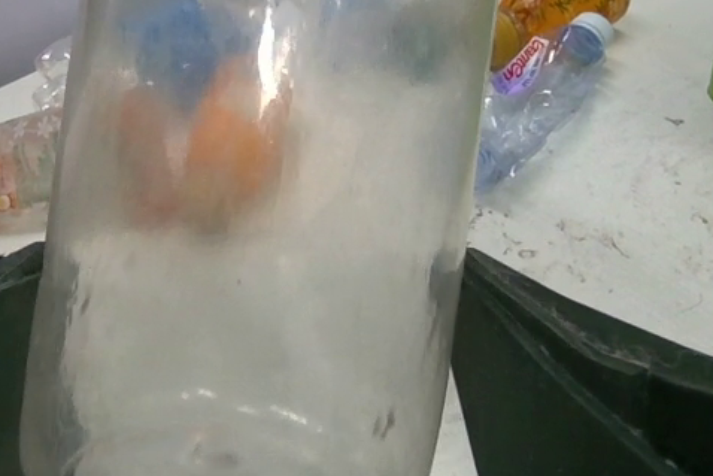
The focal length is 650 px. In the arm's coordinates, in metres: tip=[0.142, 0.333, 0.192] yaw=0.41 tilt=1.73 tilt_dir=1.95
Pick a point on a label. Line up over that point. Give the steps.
Label: at (513, 78)
Going straight down, the gripper lands at: (252, 257)
Gap right in the picture ≈ 0.150 m
Gap up in the picture ≈ 0.290 m
Picture right, in the arm's axes = (cos(yaw), sin(yaw)) = (cos(0.41), sin(0.41)) = (0.917, 0.399)
Picture up, in the arm's axes = (-sin(yaw), cos(yaw)) = (-0.399, 0.917)
Move = gap right * picture right + gap up * picture up = 0.150 * (0.917, 0.399) + 0.290 * (-0.399, 0.917) = (0.022, 0.326) m
Goal = tip + move = (0.142, 0.333) + (0.022, 0.326) = (0.164, 0.659) m
Distance to move = sqrt(0.022^2 + 0.326^2) = 0.327 m
Lined up before moving (within 0.02 m)? 0.327 >= 0.02, so no
